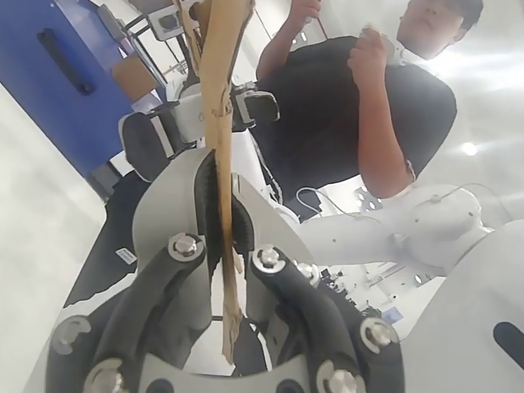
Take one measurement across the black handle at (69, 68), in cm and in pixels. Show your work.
Real span ≈ 14.2 cm
Endpoints: (42, 31), (89, 94)
Span in the image = √((89 - 42)² + (94 - 31)²) = 79 px
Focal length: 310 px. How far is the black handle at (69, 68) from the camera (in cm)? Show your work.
Depth = focal length · real span / span in the image = 310 · 14.2 / 79 = 55.7 cm
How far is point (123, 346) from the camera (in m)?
0.066
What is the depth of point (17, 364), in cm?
30.3
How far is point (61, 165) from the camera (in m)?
0.576
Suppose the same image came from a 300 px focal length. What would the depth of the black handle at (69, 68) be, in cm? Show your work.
Depth = focal length · real span / span in the image = 300 · 14.2 / 79 = 53.9 cm
